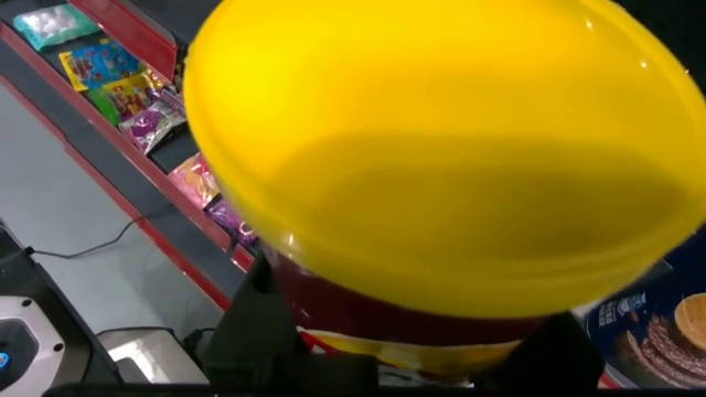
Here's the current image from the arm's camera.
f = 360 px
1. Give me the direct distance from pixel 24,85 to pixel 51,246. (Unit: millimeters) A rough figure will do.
approximately 598 millimeters
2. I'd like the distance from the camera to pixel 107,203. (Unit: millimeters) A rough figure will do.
approximately 1191 millimeters
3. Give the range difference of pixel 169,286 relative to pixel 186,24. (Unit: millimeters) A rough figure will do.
approximately 746 millimeters
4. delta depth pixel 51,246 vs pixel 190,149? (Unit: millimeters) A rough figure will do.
approximately 337 millimeters
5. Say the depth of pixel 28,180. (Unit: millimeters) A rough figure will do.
approximately 1199 millimeters
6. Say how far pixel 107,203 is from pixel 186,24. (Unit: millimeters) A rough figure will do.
approximately 1067 millimeters
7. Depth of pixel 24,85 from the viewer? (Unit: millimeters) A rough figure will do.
approximately 1263 millimeters
